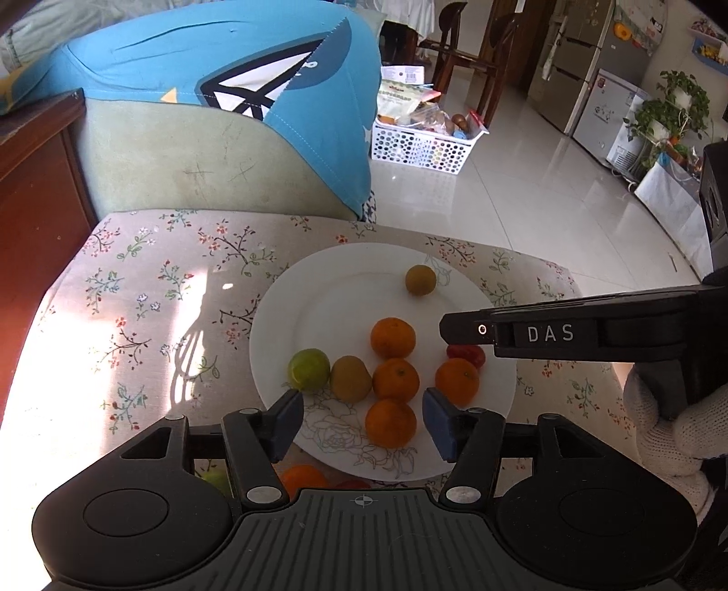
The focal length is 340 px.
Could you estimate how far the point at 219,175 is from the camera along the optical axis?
29.2cm

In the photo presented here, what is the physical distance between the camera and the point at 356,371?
0.216 metres

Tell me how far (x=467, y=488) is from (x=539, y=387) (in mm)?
243

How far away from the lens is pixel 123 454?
0.215 ft

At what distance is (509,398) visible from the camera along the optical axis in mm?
234

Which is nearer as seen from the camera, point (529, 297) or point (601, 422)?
point (601, 422)

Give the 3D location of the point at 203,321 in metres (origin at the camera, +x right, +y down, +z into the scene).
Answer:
(-0.128, 0.005, 0.247)

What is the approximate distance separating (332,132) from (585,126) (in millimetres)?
2832

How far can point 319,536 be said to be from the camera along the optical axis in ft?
0.156

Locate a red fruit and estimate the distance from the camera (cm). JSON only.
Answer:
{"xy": [467, 355], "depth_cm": 24.4}

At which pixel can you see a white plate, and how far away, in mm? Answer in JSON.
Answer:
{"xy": [328, 291], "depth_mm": 277}

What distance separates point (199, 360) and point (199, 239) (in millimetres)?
131

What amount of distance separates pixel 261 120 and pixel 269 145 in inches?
1.12

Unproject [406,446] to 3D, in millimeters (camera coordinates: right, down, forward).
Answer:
(27, 85, 207)

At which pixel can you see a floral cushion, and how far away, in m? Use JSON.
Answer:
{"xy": [150, 291], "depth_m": 0.254}

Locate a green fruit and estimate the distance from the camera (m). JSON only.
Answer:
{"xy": [308, 369], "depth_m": 0.207}

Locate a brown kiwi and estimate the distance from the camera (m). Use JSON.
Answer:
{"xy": [349, 378], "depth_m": 0.214}

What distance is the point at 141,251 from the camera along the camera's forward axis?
278 millimetres

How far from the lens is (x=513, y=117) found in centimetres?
210.3

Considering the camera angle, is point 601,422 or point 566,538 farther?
point 601,422

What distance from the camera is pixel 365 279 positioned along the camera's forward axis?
292 millimetres

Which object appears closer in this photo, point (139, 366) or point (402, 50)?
point (139, 366)
